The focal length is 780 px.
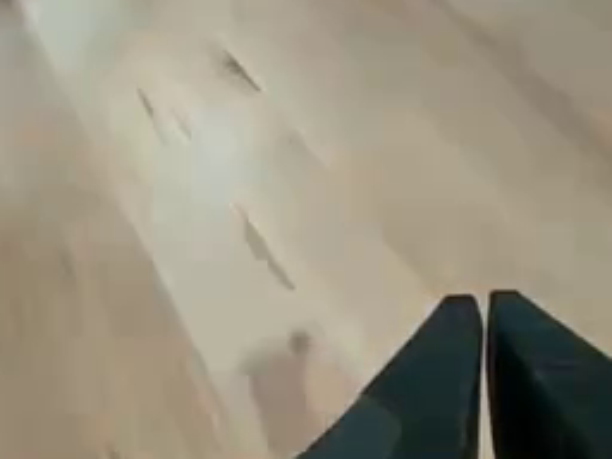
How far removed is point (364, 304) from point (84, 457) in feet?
0.37

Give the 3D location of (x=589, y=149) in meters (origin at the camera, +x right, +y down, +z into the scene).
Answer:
(0.133, -0.038, 0.348)

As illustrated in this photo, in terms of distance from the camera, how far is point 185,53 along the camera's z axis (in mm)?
444

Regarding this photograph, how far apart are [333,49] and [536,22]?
0.383ft

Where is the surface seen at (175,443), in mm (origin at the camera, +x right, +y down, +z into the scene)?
(-44, 74, 279)

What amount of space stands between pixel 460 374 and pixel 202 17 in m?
0.42

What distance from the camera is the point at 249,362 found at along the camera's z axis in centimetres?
29.7

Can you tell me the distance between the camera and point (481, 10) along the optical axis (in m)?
0.44

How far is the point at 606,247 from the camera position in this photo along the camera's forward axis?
30.7 centimetres

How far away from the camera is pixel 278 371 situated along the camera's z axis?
0.29m

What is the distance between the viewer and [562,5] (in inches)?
16.97

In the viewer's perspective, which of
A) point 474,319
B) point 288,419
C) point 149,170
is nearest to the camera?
point 474,319

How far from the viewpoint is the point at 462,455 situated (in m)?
0.06

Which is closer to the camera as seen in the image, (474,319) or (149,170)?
(474,319)

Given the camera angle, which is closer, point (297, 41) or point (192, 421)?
point (192, 421)

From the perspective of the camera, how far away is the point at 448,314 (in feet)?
0.31

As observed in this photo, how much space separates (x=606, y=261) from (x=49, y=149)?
272 millimetres

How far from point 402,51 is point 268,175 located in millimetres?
114

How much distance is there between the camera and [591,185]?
33.1 cm

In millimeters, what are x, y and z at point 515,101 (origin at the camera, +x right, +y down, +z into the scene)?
(106, -65, 378)

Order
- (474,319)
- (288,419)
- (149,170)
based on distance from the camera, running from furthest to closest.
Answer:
(149,170) → (288,419) → (474,319)

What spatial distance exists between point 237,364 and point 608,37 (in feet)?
0.88
